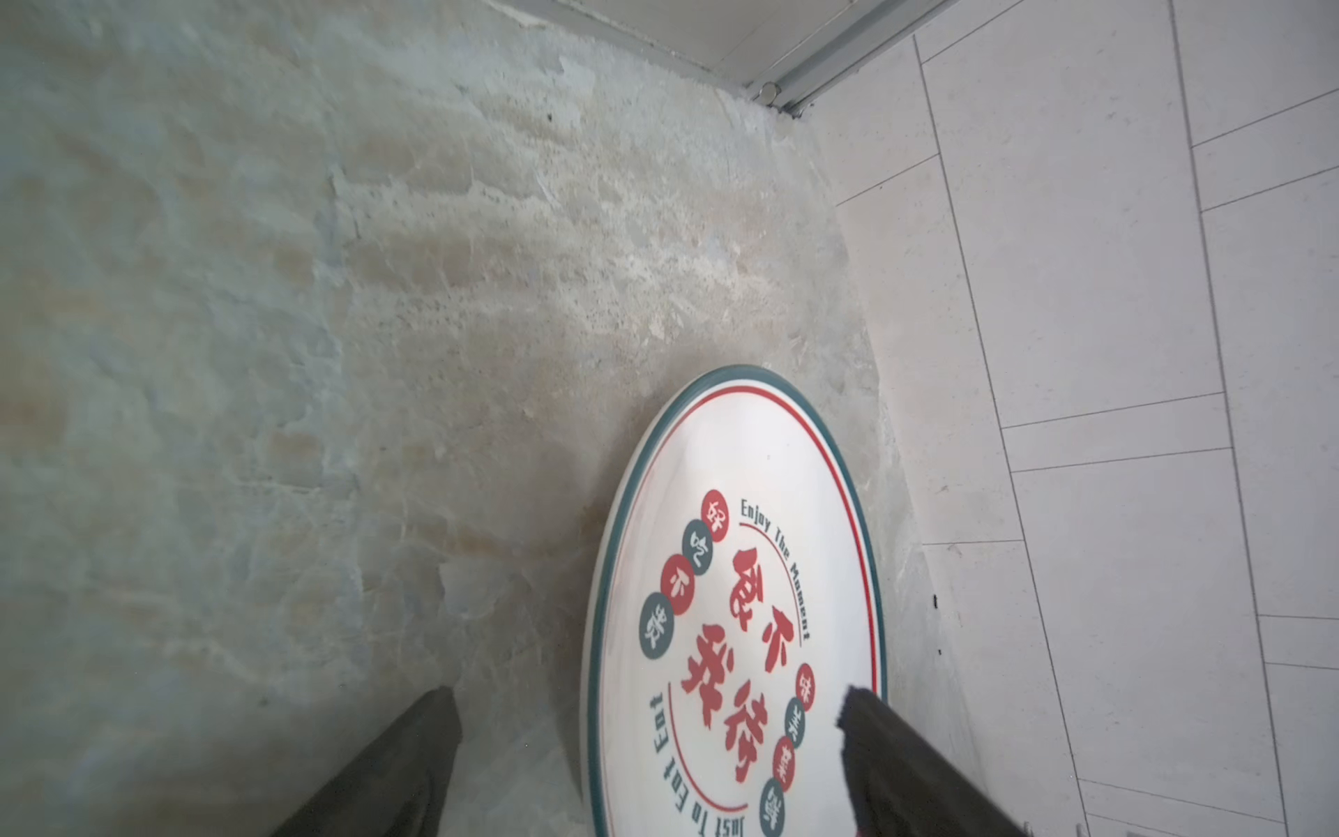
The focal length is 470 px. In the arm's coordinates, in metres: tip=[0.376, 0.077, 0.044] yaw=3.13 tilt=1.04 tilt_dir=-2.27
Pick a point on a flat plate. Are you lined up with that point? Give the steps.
Flat plate: at (754, 465)
Going straight down, the gripper lands at: (585, 703)
Gap right in the picture ≈ 0.095 m
Gap up in the picture ≈ 0.067 m
Picture right, in the arm's axes = (cos(yaw), sin(yaw)) = (cos(3.13), sin(3.13)) = (-1.000, 0.012)
Picture up, in the arm's axes = (-sin(yaw), cos(yaw)) = (-0.012, -1.000)
Move = gap right × picture right + gap up × picture up = 0.095 × (-1.000, 0.012) + 0.067 × (-0.012, -1.000) = (-0.096, -0.066) m
New position = tip + move = (0.376, 0.077) + (-0.096, -0.066) = (0.280, 0.011) m
Distance to move = √((-0.096)² + (-0.066)²) = 0.116 m
Lined up (within 0.02 m)? 0.116 ≥ 0.02, so no
